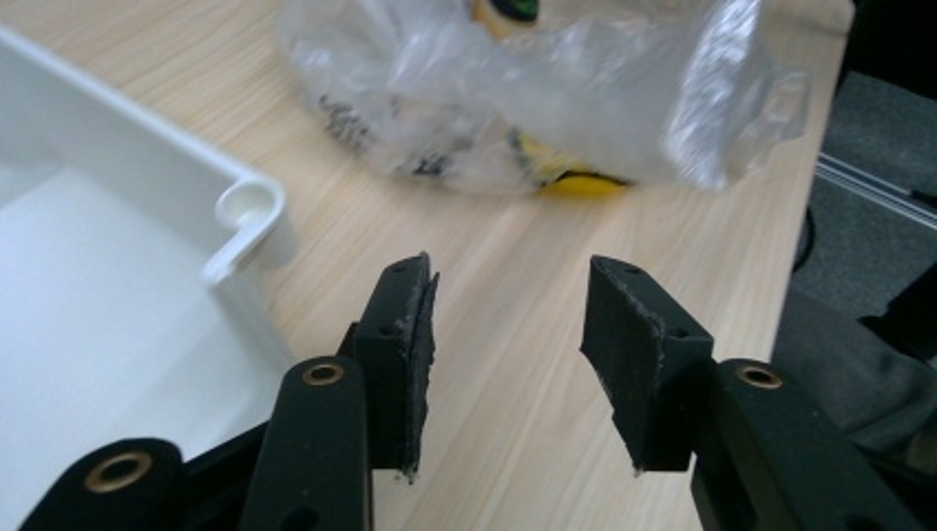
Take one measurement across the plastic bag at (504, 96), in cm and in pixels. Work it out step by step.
Real span ~ 27.0 cm
Edges: (306, 96), (805, 96)
Span in pixels = 805 - 306 = 499 px
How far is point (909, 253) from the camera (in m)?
1.06
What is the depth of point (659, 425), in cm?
7.8
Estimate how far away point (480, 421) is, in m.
0.19
